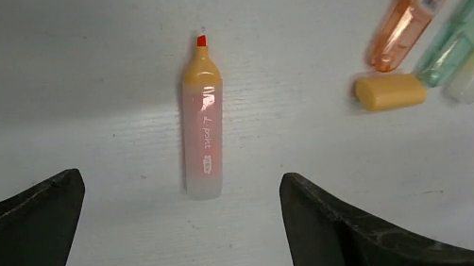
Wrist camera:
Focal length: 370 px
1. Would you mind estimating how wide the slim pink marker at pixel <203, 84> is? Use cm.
The span of the slim pink marker at pixel <203, 84> from edge to edge is 2.3cm.
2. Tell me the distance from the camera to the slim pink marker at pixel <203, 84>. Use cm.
Relative to the camera, the slim pink marker at pixel <203, 84> sits at a depth of 21.4cm.
